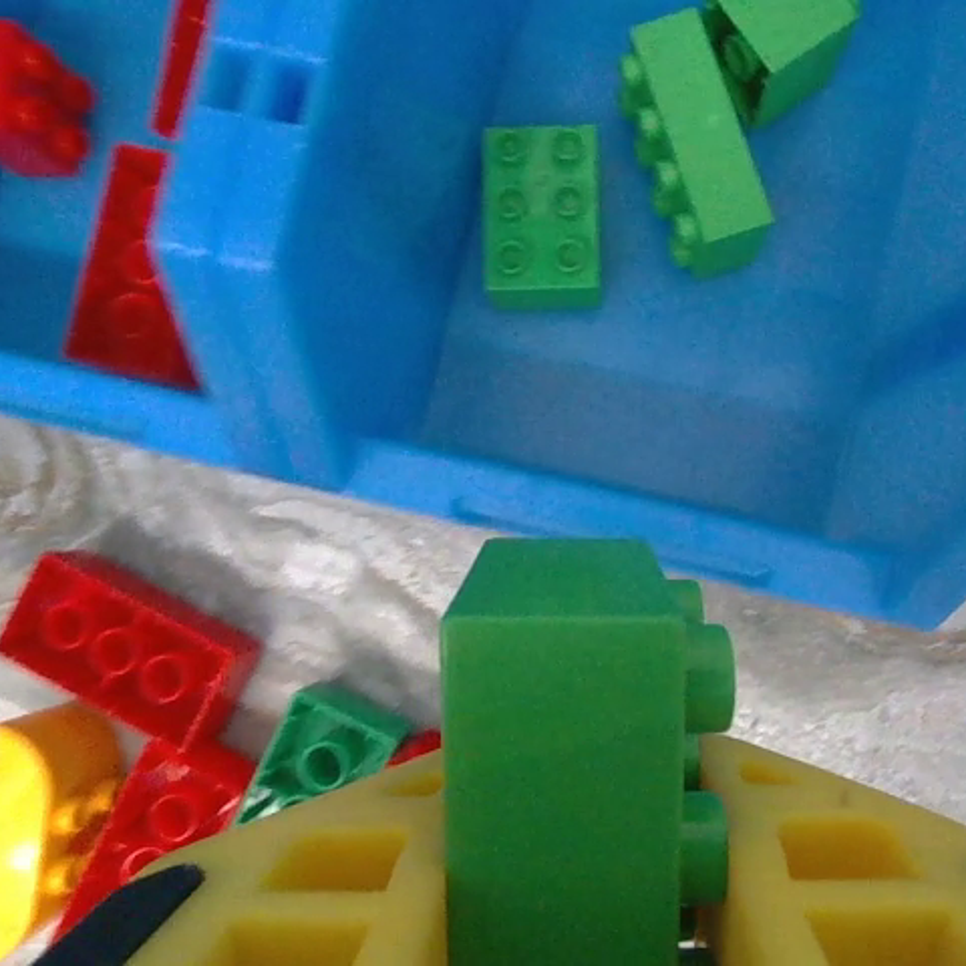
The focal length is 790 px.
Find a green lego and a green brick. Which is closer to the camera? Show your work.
Green lego: pixel (584, 663), depth ≈ 6.3 cm
Green brick: pixel (540, 170), depth ≈ 22.1 cm
Compare the depths: 6.3 < 22.1
Answer: green lego
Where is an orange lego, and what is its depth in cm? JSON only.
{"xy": [51, 769], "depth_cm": 20.9}
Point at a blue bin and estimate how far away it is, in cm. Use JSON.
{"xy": [844, 423], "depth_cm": 23.1}
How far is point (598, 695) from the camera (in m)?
0.064
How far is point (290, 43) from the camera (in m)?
0.132
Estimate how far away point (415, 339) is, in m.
0.214
